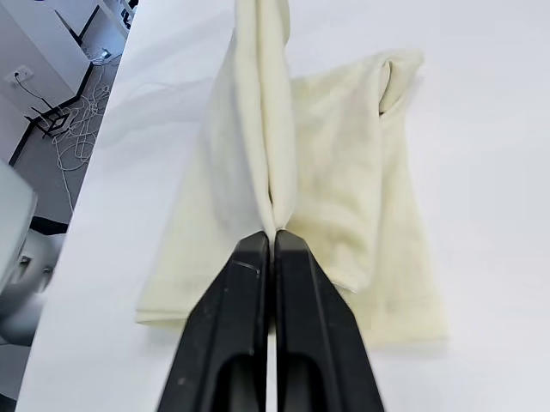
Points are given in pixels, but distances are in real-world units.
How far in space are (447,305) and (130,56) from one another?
0.543 m

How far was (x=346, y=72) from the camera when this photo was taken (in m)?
0.208

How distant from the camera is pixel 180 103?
0.307 meters

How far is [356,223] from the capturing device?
149mm

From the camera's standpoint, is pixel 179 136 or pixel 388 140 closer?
pixel 388 140

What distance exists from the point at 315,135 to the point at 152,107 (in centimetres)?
23.6

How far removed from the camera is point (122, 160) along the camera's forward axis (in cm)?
28.7

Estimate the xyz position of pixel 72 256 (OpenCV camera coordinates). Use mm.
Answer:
(-182, 32, 235)

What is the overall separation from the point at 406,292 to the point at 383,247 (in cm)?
2.6

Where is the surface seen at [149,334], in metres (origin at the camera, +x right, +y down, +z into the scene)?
(-0.083, 0.075, 0.172)

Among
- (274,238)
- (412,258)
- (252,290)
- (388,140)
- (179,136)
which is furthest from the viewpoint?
(179,136)

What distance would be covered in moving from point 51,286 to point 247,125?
0.238 metres

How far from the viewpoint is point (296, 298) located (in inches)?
2.47

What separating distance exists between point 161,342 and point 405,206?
0.174m

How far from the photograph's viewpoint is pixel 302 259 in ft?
0.238

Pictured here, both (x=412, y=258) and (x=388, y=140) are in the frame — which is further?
(x=388, y=140)

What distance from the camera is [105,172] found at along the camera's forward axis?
287 mm

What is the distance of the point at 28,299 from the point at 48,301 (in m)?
0.029

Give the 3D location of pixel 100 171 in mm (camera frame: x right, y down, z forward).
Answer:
(-193, -55, 291)

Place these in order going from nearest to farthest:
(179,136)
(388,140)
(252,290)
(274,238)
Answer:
(252,290), (274,238), (388,140), (179,136)

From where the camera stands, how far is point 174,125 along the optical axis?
0.287 metres

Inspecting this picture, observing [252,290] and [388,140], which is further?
[388,140]

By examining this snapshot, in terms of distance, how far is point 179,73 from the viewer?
1.134 ft
